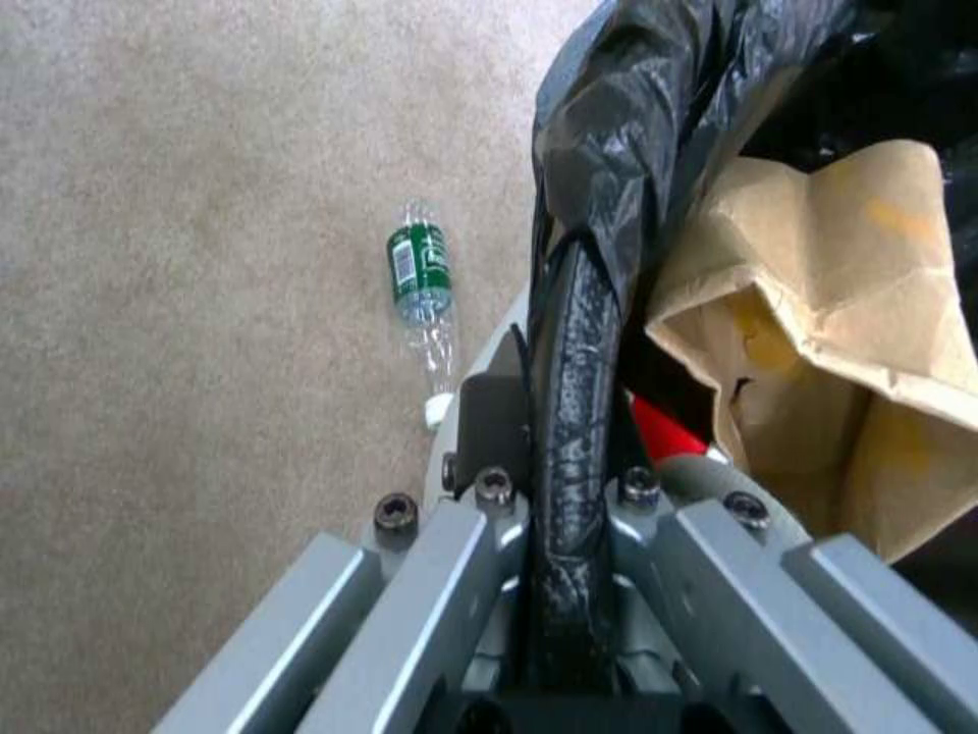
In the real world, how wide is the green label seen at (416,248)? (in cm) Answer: 5.6 cm
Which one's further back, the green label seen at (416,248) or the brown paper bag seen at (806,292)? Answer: the green label
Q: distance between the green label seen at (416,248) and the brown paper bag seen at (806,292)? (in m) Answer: 0.399 m
